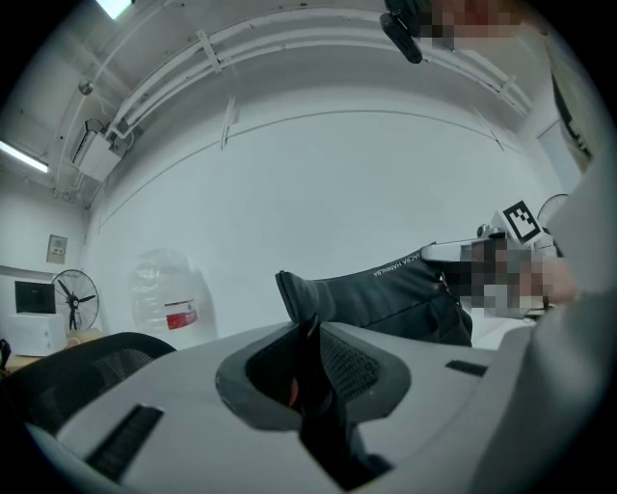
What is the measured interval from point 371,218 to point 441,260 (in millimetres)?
470

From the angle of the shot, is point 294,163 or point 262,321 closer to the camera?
point 262,321

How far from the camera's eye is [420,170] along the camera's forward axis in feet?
2.000

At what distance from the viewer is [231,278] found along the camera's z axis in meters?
0.621

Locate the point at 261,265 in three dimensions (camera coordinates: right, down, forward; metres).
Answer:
(-0.204, 0.079, 0.615)

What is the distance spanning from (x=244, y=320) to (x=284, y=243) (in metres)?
0.393

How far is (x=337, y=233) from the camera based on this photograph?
1.977 ft

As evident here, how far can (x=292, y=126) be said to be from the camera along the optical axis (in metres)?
0.739

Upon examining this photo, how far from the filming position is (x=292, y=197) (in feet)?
2.148

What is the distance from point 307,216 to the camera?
631 millimetres

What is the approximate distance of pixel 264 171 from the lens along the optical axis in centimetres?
70.0

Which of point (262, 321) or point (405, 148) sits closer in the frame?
point (262, 321)

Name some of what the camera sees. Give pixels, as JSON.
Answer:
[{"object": "bag", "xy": [386, 294]}]

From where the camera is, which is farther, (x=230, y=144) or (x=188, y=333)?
(x=230, y=144)

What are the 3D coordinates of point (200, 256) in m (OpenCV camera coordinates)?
(-0.569, 0.044, 0.661)

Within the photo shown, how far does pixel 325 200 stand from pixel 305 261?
0.952ft

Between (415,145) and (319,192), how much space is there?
67.4cm

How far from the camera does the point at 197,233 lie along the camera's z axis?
68.7 centimetres
